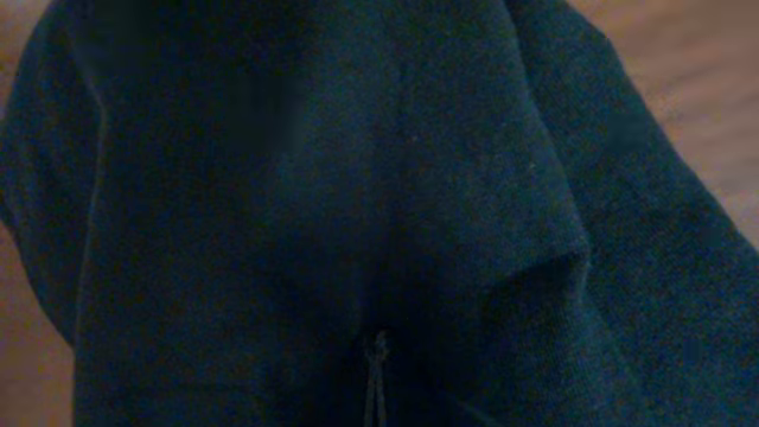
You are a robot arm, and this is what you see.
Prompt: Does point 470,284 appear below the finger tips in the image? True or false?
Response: false

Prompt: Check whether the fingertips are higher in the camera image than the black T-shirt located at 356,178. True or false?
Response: false

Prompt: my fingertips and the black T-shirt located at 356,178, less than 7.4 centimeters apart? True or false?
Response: true

